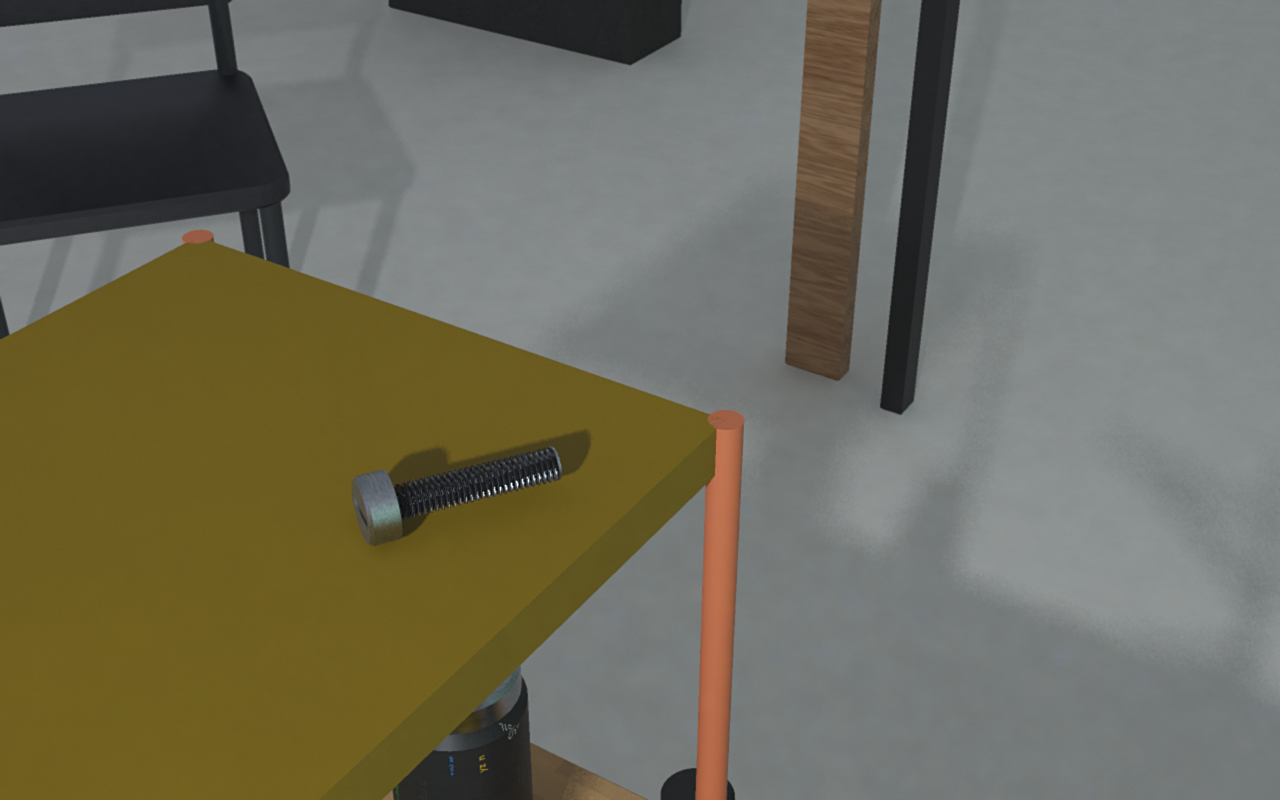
[INFO] depth at the bolt at (444, 490): 41.7 centimeters.
[INFO] depth at the spot at (178, 396): 47.6 centimeters.
[INFO] depth at the spot at (428, 482): 41.7 centimeters.
[INFO] depth at the spot at (113, 322): 51.3 centimeters.
